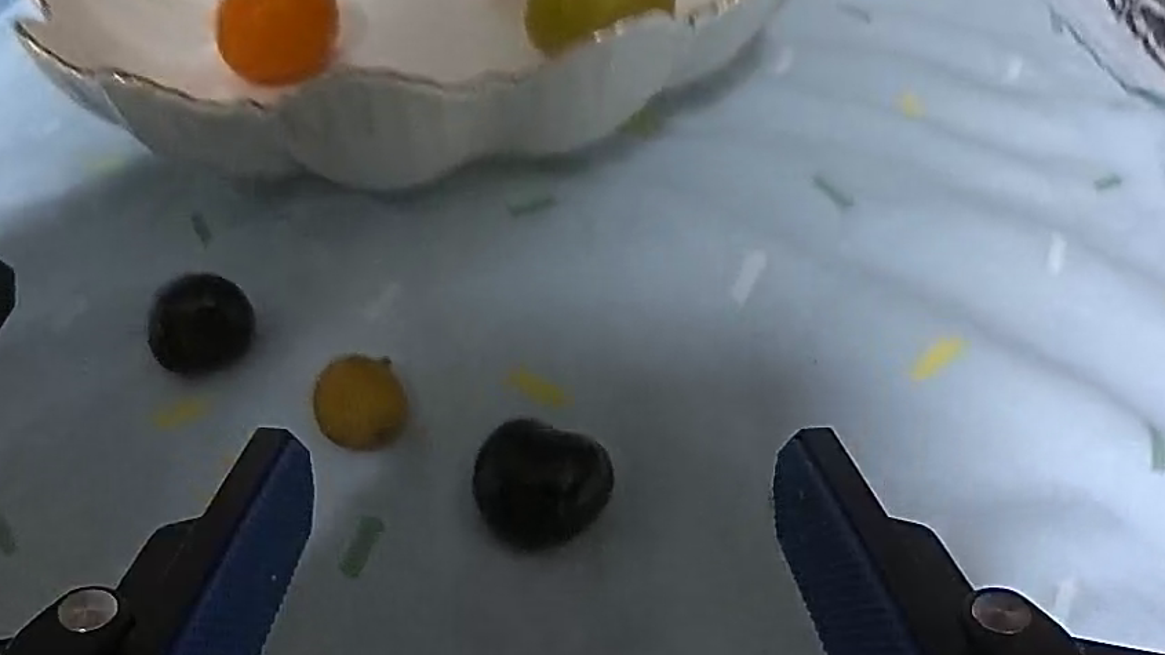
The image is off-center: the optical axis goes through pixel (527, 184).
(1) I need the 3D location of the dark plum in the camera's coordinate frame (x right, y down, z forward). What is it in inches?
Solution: (-3.4, 1.1, 7.9)
